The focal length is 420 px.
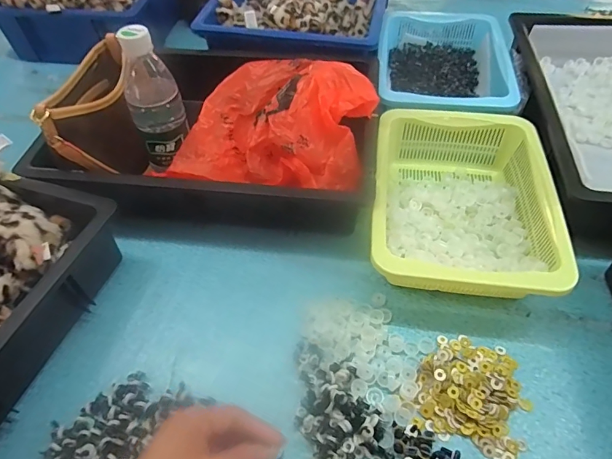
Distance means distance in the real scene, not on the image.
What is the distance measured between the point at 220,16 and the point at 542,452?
795 millimetres

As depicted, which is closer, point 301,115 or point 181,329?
point 181,329

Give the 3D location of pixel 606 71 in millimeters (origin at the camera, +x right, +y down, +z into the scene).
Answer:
(540, -283, 763)

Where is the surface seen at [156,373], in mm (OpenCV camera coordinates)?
(-156, 150, 441)

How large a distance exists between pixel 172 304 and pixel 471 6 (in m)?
0.96

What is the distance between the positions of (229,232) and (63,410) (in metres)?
0.27

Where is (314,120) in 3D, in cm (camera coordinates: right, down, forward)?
(1.1, -13.9, 54.4)

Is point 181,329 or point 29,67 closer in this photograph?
point 181,329

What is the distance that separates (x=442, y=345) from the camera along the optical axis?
0.46 m

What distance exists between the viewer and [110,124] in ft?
1.77

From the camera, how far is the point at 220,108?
0.59 metres

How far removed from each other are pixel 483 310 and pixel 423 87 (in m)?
0.43

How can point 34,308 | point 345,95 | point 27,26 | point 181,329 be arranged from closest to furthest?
point 34,308 → point 181,329 → point 345,95 → point 27,26

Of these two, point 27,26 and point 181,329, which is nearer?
point 181,329

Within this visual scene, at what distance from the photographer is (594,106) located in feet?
2.30

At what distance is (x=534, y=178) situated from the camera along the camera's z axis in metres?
0.53

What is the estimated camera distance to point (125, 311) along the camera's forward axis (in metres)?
0.49

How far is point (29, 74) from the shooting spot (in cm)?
83.0

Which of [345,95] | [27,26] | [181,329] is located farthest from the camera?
[27,26]

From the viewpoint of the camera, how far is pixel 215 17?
2.486ft

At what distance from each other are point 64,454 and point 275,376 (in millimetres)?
205

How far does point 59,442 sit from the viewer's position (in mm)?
391

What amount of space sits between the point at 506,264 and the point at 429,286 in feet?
0.30
